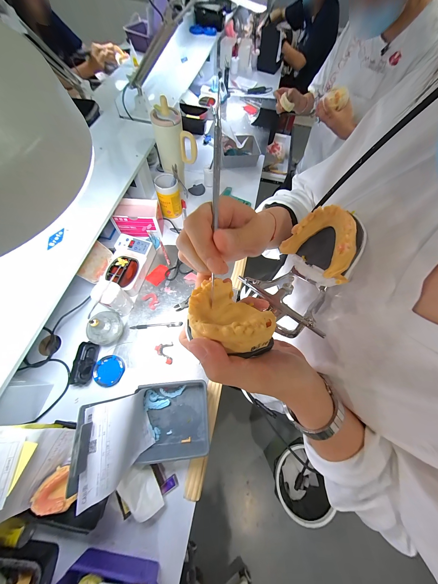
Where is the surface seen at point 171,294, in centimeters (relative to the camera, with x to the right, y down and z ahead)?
(-16.1, 0.7, 64.5)

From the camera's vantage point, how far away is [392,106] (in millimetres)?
220

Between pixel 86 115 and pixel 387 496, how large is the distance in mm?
1078

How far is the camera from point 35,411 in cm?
48.4

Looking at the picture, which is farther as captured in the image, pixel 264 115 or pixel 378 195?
pixel 264 115

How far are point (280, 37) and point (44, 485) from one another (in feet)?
7.45

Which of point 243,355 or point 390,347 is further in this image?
point 390,347

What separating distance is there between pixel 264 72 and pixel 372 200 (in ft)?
5.87

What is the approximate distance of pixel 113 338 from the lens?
1.775ft

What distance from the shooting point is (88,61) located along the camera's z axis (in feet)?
3.25

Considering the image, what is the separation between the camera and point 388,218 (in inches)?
7.07

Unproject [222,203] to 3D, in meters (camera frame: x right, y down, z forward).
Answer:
(0.003, -0.075, 0.162)

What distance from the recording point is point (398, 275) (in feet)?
0.54

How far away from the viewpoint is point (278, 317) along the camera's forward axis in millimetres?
198

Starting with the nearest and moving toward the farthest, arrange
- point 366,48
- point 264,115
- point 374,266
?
point 374,266, point 366,48, point 264,115

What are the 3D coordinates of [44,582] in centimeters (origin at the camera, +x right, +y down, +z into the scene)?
(-33.3, 55.3, 36.6)

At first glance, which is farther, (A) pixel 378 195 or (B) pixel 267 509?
(B) pixel 267 509

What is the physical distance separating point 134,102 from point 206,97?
542mm

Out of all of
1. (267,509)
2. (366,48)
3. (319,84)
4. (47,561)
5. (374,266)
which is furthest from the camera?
(267,509)

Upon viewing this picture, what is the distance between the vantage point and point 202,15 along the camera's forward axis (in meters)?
1.15

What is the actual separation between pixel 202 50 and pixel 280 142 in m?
0.69

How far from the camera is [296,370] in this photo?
0.15 m

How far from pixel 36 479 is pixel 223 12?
2324mm
